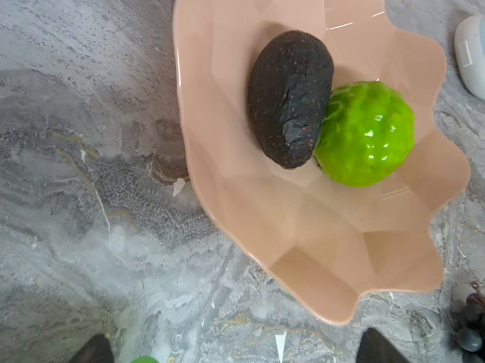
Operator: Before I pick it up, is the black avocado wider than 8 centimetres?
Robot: No
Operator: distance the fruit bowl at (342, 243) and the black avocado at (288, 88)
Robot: ~11.5 centimetres
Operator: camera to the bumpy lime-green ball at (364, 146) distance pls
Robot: ~22.2 centimetres
